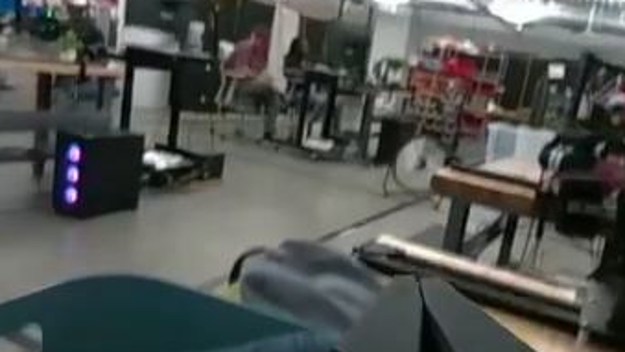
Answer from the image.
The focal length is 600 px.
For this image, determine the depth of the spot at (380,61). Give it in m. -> 5.76 metres
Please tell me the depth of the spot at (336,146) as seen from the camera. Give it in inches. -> 240 inches
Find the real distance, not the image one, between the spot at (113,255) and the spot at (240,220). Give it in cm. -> 108 centimetres
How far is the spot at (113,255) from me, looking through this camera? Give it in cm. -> 316 centimetres
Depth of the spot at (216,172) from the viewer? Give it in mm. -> 5164 millimetres
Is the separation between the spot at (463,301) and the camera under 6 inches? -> Yep
